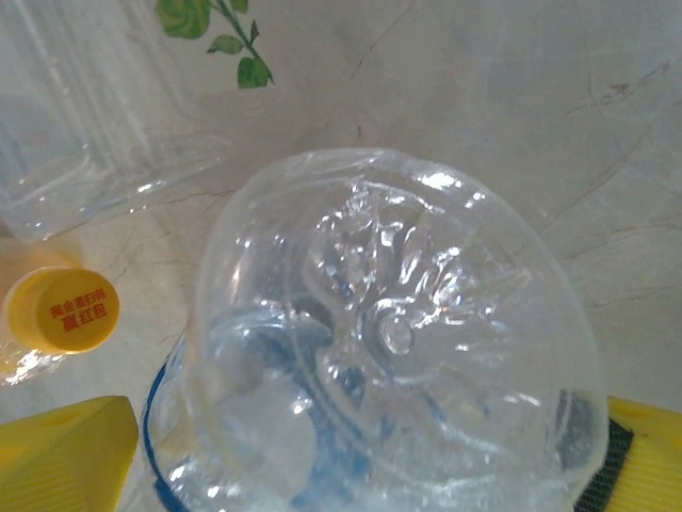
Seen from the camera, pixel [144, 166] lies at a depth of 7 cm.
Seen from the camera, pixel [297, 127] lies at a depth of 11 cm.
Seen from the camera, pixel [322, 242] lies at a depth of 11 cm.
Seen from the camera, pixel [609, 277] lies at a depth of 10 cm.
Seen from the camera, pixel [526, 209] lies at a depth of 10 cm.
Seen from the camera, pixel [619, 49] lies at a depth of 8 cm.
